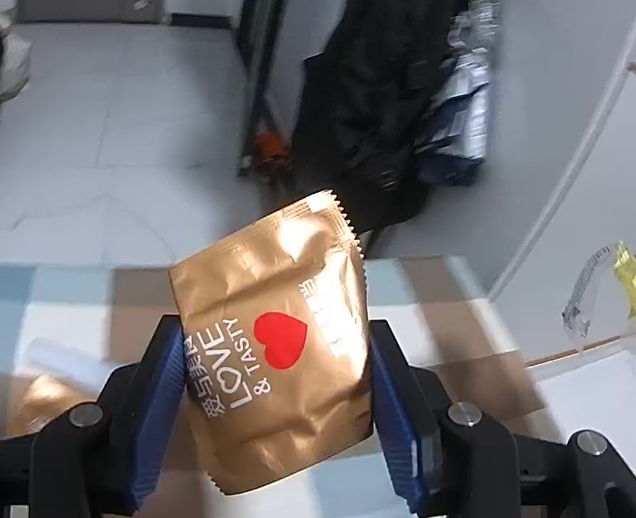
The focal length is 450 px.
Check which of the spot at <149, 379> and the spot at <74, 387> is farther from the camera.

the spot at <74, 387>

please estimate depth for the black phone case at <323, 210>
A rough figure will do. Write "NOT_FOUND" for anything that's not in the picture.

NOT_FOUND

